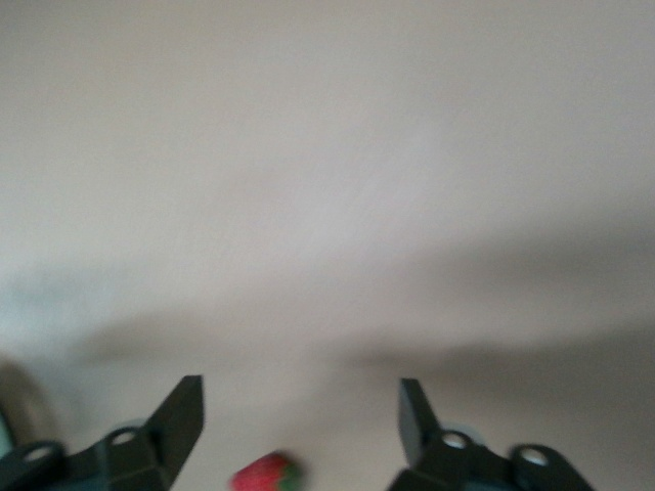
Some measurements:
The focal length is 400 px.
Question: How far back from the lens is the spot at pixel (460, 351)?
Answer: about 20.8 centimetres

Question: How far is the spot at pixel (550, 141) from the spot at pixel (269, 430)?
Answer: about 22.9 centimetres

Question: Quick one: depth of the spot at pixel (108, 224)?
Answer: about 28.1 centimetres

